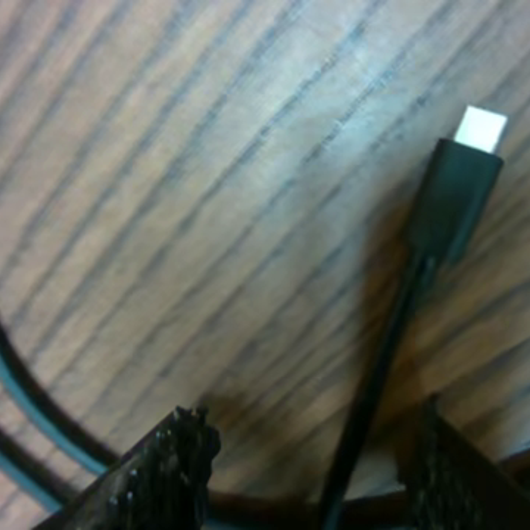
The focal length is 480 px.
**Question:** Set the gripper width for the connector at (465, 164): how wide is it? Tell me briefly.
**Answer:** That'd be about 12 mm.

**Question:** Guess the length of the connector at (465, 164). Tell me briefly.
**Answer:** Around 29 mm long.

